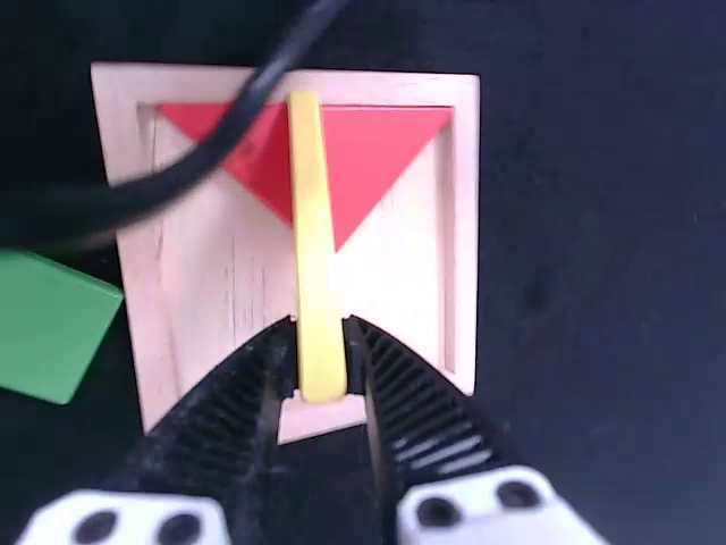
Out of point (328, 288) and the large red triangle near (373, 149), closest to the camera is point (328, 288).
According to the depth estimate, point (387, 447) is 8.8cm from the camera.
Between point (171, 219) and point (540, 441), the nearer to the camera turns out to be point (171, 219).
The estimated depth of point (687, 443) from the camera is 30.9cm.
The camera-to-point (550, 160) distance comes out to 21.8cm.
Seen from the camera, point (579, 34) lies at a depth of 21.2cm.
